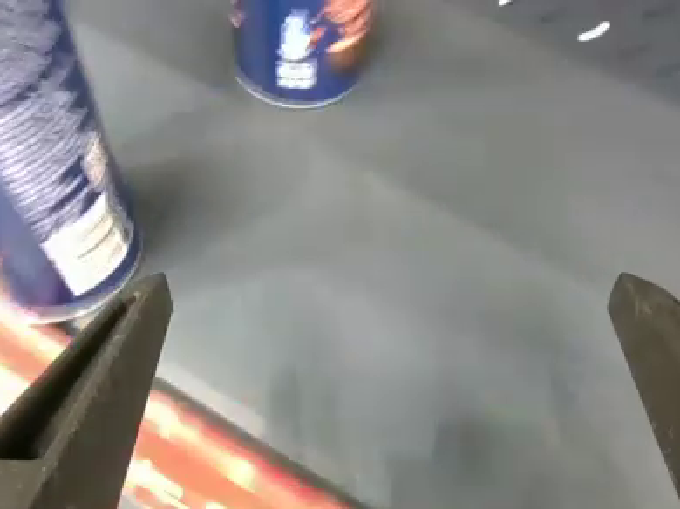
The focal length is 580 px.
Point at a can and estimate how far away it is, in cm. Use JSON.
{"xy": [300, 37], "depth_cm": 25.9}
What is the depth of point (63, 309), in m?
0.216
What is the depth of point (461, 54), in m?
0.338
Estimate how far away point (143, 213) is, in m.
0.258
